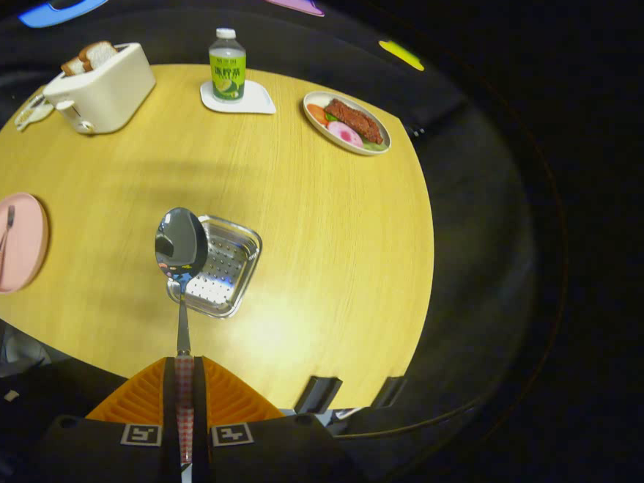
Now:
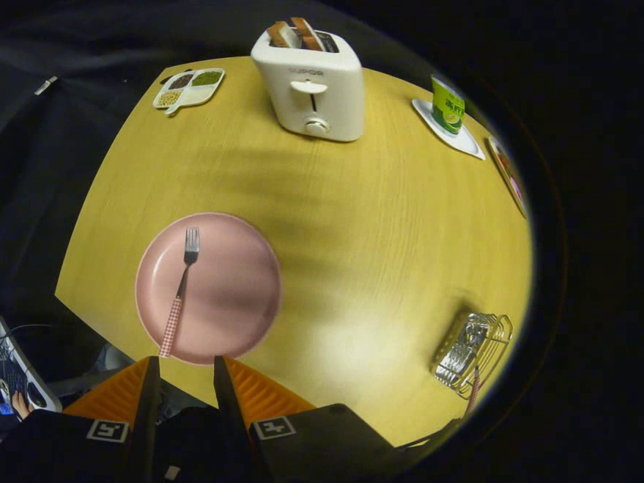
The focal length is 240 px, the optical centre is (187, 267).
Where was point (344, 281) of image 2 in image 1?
[86, 227]
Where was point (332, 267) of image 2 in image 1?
[79, 219]
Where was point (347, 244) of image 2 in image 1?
[90, 202]
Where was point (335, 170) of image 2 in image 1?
[97, 155]
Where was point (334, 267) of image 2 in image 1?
[80, 219]
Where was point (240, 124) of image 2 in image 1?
[56, 132]
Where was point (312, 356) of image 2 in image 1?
[70, 284]
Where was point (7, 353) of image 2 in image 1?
out of view
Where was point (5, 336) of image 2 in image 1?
out of view
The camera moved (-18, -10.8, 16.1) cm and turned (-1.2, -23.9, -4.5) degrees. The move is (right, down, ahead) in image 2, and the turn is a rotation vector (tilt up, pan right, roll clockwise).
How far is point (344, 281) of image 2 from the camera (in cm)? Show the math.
Same point in image 1: (86, 227)
Lens distortion: too large to triangulate
Estimated depth ≈ 23.6 cm
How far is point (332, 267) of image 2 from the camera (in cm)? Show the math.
Same point in image 1: (79, 219)
Lens distortion: too large to triangulate
Estimated depth ≈ 24.6 cm
